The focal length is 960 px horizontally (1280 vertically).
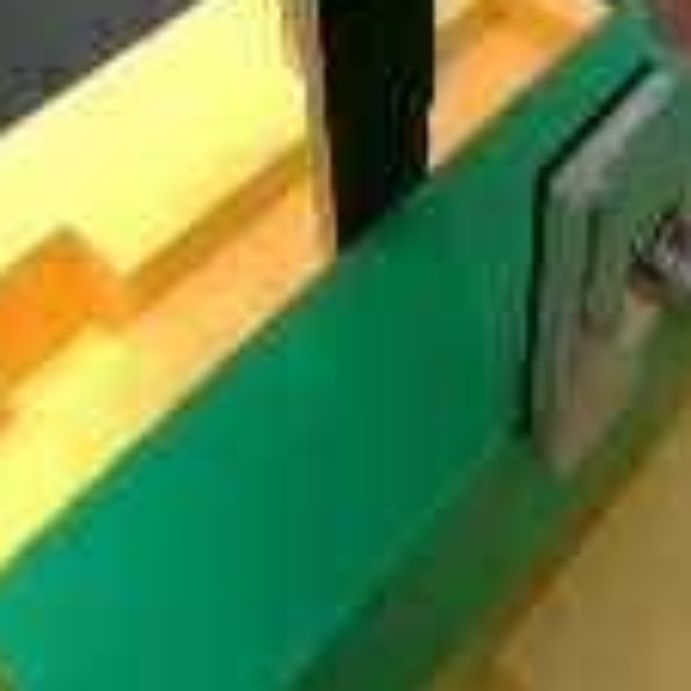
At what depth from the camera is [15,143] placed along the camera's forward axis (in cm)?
25.8

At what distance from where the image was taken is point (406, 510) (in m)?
0.124

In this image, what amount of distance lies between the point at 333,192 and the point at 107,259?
99 mm

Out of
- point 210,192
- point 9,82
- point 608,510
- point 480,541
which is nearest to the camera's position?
point 480,541

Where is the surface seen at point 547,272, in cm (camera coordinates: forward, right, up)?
(11.3, 2.4, 0.6)

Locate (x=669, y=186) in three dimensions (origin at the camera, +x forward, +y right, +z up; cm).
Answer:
(11.0, 3.8, 1.4)

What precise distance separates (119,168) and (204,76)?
0.034 meters

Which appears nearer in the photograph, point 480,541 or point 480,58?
point 480,541

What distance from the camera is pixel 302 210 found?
0.253m

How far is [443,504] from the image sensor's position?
0.125m

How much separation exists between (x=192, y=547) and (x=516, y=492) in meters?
0.048

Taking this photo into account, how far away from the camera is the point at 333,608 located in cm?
11.7

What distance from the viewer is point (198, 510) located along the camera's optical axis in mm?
127

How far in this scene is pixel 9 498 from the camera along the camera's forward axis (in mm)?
207

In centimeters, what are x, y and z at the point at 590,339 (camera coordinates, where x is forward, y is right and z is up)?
(11.9, 3.1, 0.1)

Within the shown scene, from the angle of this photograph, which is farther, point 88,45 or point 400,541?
point 88,45

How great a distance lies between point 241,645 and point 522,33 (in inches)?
8.25

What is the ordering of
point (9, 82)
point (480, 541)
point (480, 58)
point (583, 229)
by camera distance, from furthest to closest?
1. point (9, 82)
2. point (480, 58)
3. point (480, 541)
4. point (583, 229)

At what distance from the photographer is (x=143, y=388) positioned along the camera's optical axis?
22.1 cm

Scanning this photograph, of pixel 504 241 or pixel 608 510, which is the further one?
pixel 608 510

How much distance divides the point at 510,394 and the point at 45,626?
0.066 metres

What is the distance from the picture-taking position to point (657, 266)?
110mm
